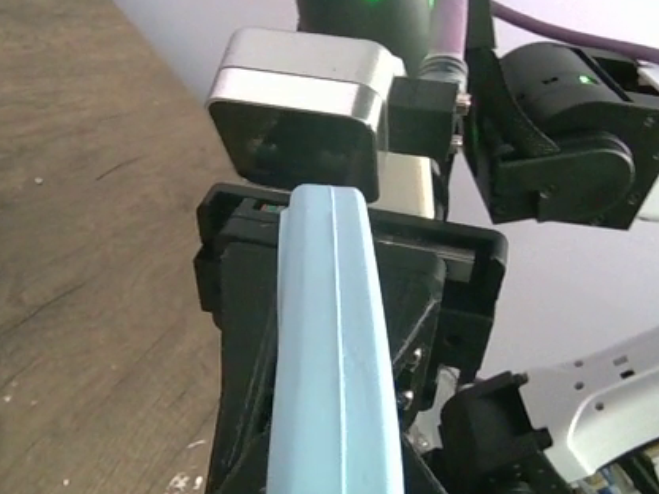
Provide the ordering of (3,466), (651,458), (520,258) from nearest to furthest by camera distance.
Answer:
(3,466)
(520,258)
(651,458)

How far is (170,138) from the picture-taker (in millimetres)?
570

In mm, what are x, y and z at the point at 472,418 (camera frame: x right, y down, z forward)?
(98, 118, 426)

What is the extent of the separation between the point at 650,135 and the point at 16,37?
1.479ft

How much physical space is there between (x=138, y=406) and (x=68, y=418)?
0.157 feet

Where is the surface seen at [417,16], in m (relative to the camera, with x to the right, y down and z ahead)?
(0.031, -0.081, 0.216)

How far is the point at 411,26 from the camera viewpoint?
8.56 inches

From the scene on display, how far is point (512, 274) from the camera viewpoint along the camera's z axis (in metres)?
0.712

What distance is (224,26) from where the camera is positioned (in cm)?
68.4

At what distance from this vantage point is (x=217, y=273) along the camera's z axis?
0.199 metres

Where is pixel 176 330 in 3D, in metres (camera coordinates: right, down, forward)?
(-0.105, 0.057, 0.426)

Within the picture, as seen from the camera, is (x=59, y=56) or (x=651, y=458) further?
(x=651, y=458)

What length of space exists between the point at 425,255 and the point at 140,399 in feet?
0.805

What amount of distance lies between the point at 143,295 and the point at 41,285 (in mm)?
76

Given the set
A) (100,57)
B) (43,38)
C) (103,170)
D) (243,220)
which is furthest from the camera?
(100,57)

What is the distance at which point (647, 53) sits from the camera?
29.2 cm

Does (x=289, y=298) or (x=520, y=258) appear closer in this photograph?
(x=289, y=298)

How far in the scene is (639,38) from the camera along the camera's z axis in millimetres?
606

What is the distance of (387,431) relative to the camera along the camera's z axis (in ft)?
0.218

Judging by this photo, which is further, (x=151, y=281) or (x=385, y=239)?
(x=151, y=281)

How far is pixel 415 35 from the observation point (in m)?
0.220

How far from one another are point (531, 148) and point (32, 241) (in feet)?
0.949

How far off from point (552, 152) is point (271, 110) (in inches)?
5.23
